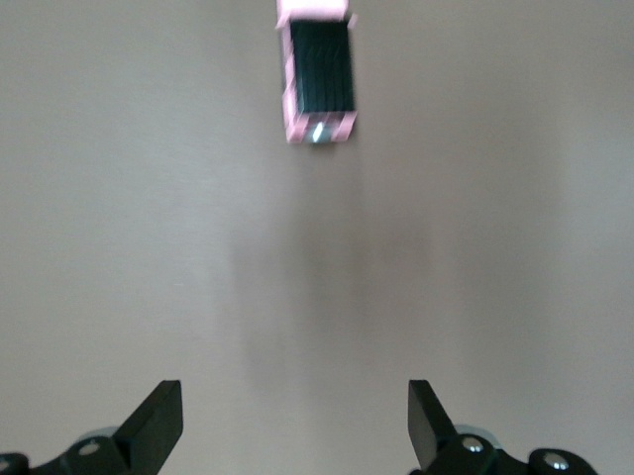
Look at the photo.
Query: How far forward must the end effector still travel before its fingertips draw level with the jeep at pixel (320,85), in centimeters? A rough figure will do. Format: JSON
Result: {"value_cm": 13}
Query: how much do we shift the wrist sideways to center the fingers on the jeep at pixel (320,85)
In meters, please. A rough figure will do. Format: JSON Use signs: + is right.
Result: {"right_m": 0.01}
